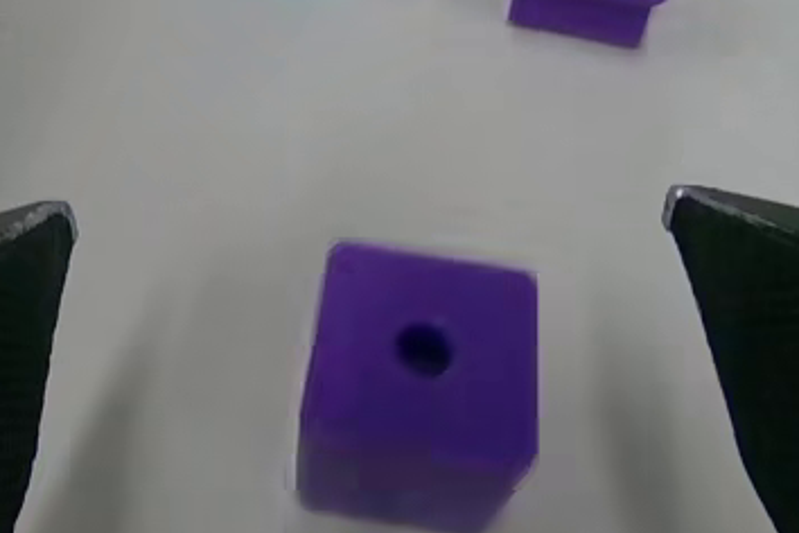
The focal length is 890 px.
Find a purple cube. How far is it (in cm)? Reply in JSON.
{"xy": [420, 385], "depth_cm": 10.8}
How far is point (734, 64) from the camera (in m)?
0.186
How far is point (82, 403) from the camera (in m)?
0.133
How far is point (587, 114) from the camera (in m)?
0.177
